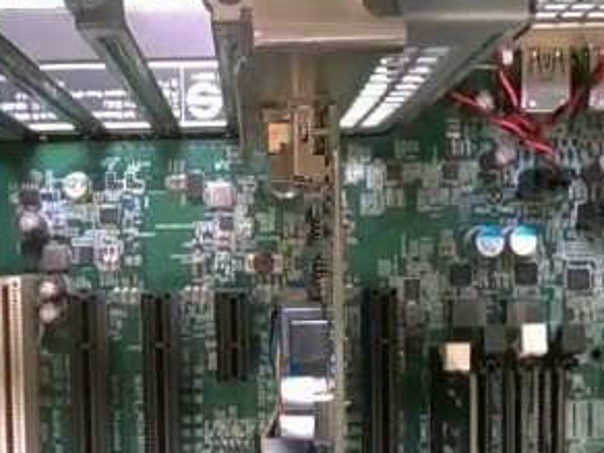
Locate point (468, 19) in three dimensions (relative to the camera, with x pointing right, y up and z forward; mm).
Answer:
(24, 30, 126)

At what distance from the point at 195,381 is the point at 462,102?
107mm

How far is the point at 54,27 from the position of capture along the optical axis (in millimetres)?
129

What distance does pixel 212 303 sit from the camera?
227 millimetres

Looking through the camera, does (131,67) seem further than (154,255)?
No

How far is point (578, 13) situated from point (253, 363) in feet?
0.391

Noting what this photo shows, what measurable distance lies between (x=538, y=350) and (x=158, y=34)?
0.133 meters

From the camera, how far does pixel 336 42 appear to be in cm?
12.5

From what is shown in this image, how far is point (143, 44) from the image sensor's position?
14.0cm

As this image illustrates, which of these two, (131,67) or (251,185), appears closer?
(131,67)

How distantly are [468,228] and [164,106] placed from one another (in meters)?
0.093

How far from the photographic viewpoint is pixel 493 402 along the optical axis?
22.8 centimetres

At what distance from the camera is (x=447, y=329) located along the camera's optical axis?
0.230 metres

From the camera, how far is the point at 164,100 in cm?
18.6

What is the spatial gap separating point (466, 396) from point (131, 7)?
0.150 m

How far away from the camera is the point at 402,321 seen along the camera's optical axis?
0.230 m

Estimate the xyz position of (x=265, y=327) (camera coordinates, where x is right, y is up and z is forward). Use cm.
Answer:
(-1.0, -2.8, 22.6)

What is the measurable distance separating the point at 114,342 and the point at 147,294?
0.019 metres

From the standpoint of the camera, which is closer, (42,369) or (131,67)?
(131,67)

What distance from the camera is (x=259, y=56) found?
0.129 meters

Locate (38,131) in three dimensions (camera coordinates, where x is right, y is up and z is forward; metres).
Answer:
(-0.070, 0.025, 0.213)
